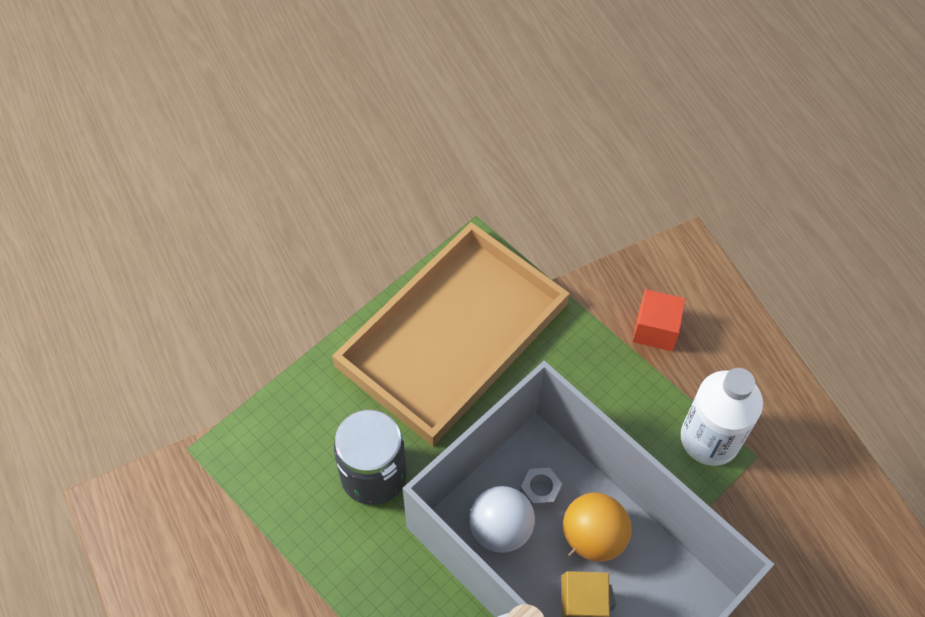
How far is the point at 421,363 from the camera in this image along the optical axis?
1.287 m

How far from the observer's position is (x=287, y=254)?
2.450m

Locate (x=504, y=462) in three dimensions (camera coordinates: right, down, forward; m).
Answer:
(0.046, 0.169, 1.229)

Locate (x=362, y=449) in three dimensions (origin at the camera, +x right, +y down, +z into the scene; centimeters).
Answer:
(-10.1, 14.2, 112.8)

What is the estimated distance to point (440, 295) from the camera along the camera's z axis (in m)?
1.331

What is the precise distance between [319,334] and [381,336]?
3.510 feet

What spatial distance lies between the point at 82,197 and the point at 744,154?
4.971 feet

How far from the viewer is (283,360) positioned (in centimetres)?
232.2

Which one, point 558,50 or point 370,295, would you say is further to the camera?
point 558,50

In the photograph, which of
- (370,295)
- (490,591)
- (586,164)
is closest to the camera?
(490,591)

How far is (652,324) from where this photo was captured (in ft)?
4.158

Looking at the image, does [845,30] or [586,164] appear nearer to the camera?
[586,164]

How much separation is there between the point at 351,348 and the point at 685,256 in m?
0.424

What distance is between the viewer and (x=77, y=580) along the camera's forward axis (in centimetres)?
209.2

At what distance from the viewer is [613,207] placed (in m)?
2.521

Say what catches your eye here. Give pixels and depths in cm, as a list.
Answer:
- ball (501, 519): 111.3 cm

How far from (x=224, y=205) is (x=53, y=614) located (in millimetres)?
939

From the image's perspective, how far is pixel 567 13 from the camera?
110.63 inches
